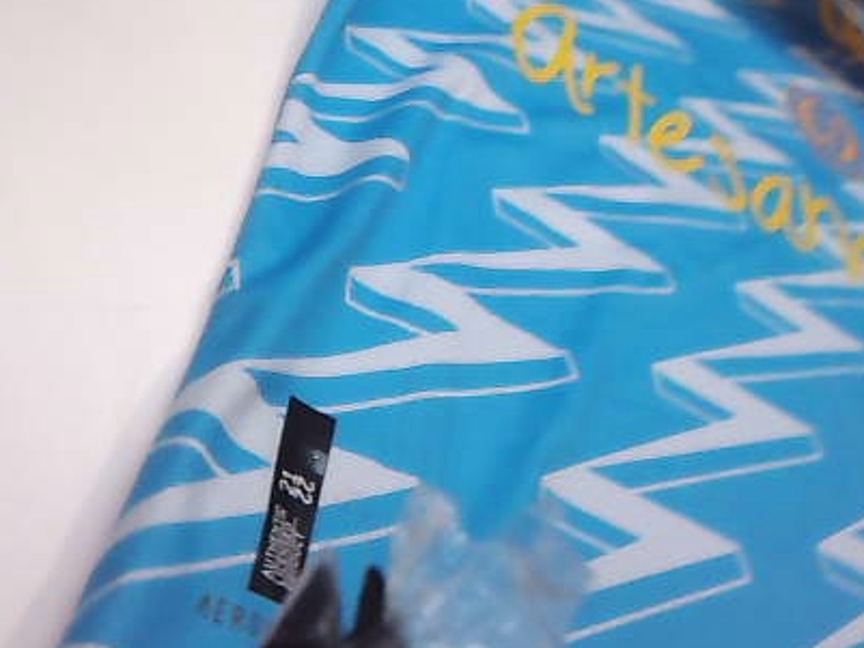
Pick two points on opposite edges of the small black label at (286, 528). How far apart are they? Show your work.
True span ≈ 5.1 cm
Edges: (271, 600), (313, 408)
Span in the image = √((313 - 271)² + (600 - 408)²) = 197 px
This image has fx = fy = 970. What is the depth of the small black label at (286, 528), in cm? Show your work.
Distance = focal length × true span / span in the image = 970 × 5.1 / 197 = 25.1 cm
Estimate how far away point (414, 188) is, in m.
0.347
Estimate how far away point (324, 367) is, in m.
0.279
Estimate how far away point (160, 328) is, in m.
0.260
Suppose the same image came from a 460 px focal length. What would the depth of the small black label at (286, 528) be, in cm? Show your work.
Distance = focal length × true span / span in the image = 460 × 5.1 / 197 = 11.9 cm
